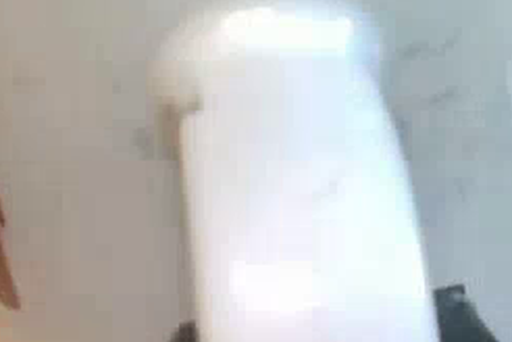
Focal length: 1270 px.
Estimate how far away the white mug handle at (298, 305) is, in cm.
9.2
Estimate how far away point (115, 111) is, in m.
0.115
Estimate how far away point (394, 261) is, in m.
0.091
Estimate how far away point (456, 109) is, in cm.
13.1
